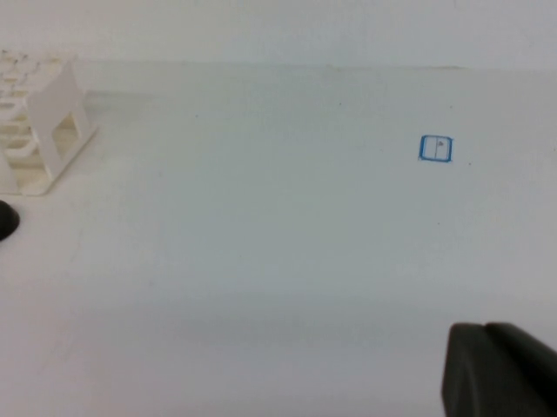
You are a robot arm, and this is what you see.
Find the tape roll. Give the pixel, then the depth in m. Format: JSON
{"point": null, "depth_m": null}
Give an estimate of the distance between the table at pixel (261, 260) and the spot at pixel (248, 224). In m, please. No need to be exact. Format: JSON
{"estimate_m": 0.04}
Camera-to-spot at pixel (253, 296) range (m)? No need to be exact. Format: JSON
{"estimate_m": 0.33}
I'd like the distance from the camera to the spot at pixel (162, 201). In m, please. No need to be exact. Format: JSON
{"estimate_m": 0.40}
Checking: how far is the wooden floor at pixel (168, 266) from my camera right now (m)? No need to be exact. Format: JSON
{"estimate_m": null}
